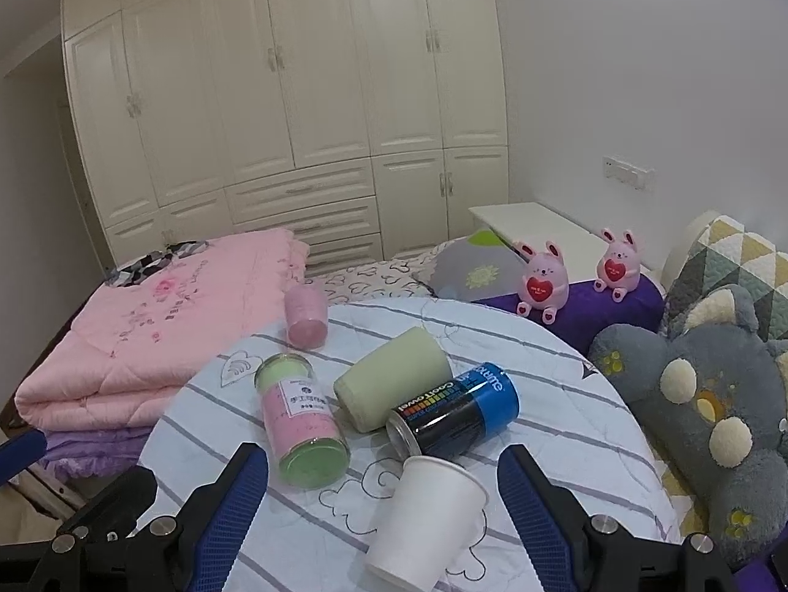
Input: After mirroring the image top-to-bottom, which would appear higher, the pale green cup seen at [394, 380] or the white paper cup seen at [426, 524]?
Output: the white paper cup
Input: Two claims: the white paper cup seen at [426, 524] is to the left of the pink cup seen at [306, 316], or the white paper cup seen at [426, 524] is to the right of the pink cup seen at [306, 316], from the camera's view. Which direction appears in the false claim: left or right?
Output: left
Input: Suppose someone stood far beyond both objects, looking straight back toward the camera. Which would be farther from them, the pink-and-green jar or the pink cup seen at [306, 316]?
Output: the pink-and-green jar
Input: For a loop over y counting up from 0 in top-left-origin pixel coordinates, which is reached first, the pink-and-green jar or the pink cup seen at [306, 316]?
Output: the pink cup
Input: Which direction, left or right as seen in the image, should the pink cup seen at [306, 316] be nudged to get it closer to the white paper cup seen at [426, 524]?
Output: right
